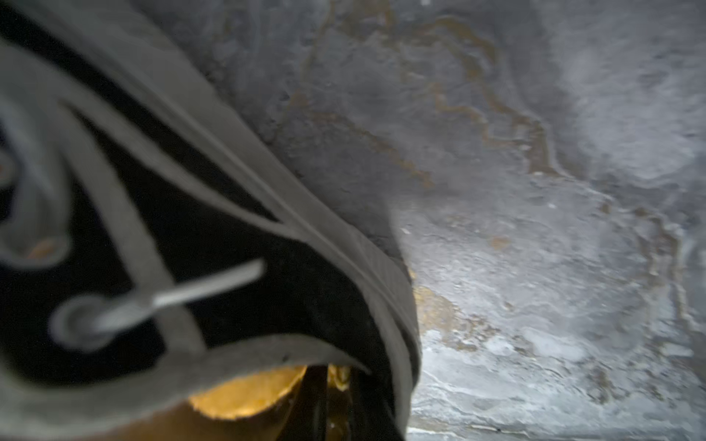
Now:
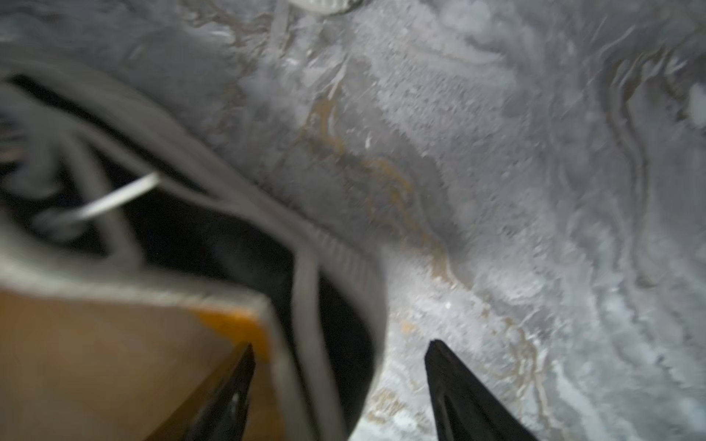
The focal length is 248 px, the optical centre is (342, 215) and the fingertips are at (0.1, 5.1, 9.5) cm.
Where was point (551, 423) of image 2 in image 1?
[692, 327]
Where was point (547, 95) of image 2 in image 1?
out of view
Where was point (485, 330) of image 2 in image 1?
[605, 228]
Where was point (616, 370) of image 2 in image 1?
out of view
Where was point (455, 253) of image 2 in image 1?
[563, 133]
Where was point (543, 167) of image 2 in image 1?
out of view
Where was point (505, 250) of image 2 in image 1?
[640, 112]
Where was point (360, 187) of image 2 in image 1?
[422, 70]
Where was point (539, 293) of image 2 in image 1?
[690, 165]
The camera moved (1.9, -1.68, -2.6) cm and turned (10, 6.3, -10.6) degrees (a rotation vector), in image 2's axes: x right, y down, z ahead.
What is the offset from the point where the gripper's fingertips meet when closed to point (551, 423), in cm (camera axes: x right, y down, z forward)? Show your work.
In image 1: (692, 327)
Lens distortion: small
With the camera's turn undone = (692, 327) rotated by (-10, -6.3, 10.6) degrees = (626, 425)
Disparity in x = 626 − 551 = 75 px
Pixels from centre = 626 − 342 = 284 px
Depth = (focal length × move right − pixels from centre × move ahead) / disparity = (248 × 1.9 − 284 × (-2.6)) / 75 = (471.2 − (-738.4)) / 75 = 1209.6 / 75 = 16.1 cm
Right of the camera ≈ 13.6 cm
Down from the camera ≈ 12.7 cm
From the fingertips = (right, down, depth) − fingertips = (13.6, 12.7, 16.1) − (0.1, 5.1, 9.5) = (13.5, 7.6, 6.6) cm
Would the fingertips close on that exact spot? no
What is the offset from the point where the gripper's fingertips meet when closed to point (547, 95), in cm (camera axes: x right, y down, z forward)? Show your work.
In image 1: out of view, so can't triangulate
Depth ≈ 13.1 cm
Right of the camera ≈ 10.9 cm
Down from the camera ≈ -6.0 cm
From the fingertips = (right, down, depth) − fingertips = (10.9, -6.0, 13.1) − (0.1, 5.1, 9.5) = (10.8, -11.1, 3.6) cm
Would the fingertips close on that exact spot? no
